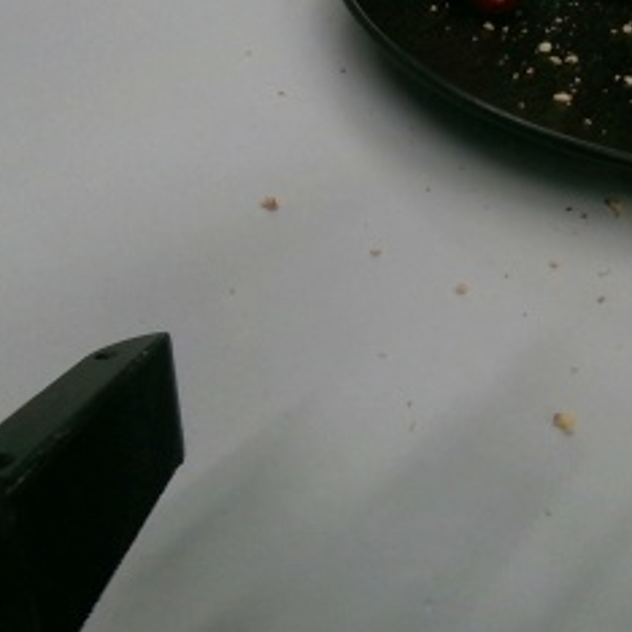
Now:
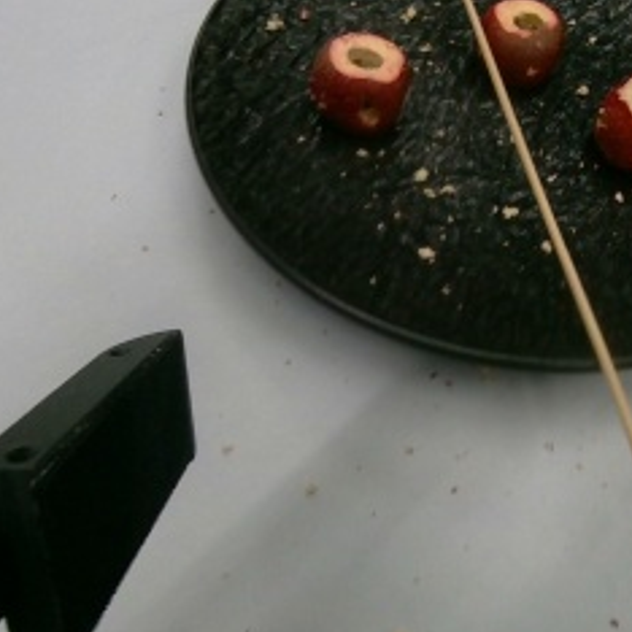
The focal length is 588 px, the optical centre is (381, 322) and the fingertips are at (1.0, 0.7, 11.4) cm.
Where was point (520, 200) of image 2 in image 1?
out of view
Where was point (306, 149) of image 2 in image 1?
[438, 17]
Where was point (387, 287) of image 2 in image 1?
[534, 113]
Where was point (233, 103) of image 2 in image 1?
out of view
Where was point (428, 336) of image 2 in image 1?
[580, 139]
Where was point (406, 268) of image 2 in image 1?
[547, 106]
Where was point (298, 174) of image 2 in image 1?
[434, 31]
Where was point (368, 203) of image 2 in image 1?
[501, 61]
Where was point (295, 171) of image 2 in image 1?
[432, 29]
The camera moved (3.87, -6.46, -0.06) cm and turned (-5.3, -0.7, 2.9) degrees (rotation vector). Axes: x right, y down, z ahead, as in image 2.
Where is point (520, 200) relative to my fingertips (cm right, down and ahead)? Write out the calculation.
Same point in image 1: out of view, so can't triangulate
Depth ≈ 18.0 cm
Right of the camera = (x - centre x) · depth / focal length = (520 - 381) · 18.0 / 588 = 4.3 cm
Down from the camera = (y - centre y) · depth / focal length = (200 - 322) · 18.0 / 588 = -3.7 cm
From the fingertips = (right, down, depth) - fingertips = (4.3, -3.7, 18.0) - (1.0, 0.7, 11.4) = (3.3, -4.4, 6.6) cm
Would the fingertips close on that exact spot? no
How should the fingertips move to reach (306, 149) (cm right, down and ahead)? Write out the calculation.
Same point in image 1: (438, 17)
Lens distortion: small
With the camera's turn undone = (438, 17) rotated by (5.3, 0.7, -2.9) degrees = (431, -59)
Parallax in y = -59 - 149 = -208 px
Pixels from centre = -59 - 322 = -381 px
Depth = (focal length · move down - pixels from centre · move ahead) / parallax = (588 · (-6.46) - (-381) · (-0.06)) / (-208) = (-3798.48 - 22.86) / (-208) = -3821.34 / (-208) = 18.4 cm
Right of the camera = (x - centre x) · depth / focal length = (306 - 381) · 18.4 / 588 = -2.3 cm
Down from the camera = (y - centre y) · depth / focal length = (149 - 322) · 18.4 / 588 = -5.4 cm
From the fingertips = (right, down, depth) - fingertips = (-2.3, -5.4, 18.4) - (1.0, 0.7, 11.4) = (-3.3, -6.1, 7.0) cm
Would the fingertips close on that exact spot? no
